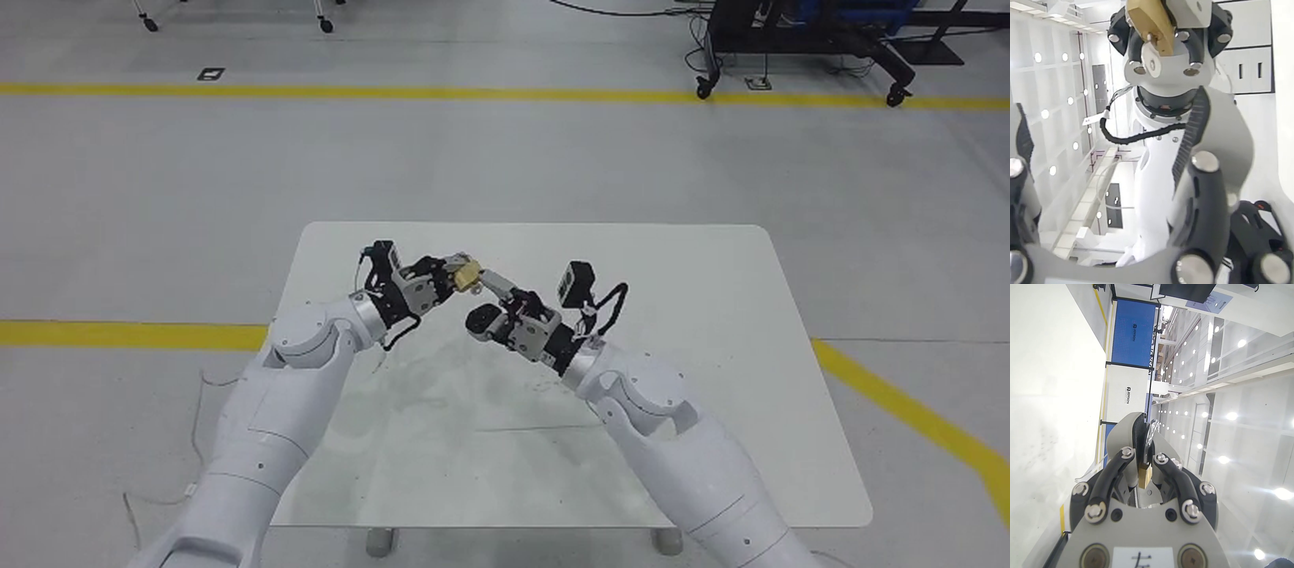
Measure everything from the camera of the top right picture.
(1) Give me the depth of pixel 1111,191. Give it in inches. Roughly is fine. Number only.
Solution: 302
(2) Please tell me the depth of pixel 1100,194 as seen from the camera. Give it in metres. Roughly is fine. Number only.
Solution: 7.57
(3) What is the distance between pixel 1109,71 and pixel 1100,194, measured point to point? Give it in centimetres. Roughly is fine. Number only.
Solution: 370
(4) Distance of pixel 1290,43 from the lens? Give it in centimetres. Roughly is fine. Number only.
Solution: 43
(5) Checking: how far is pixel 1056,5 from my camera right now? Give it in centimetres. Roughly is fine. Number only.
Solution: 489
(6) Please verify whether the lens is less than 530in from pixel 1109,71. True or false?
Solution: True
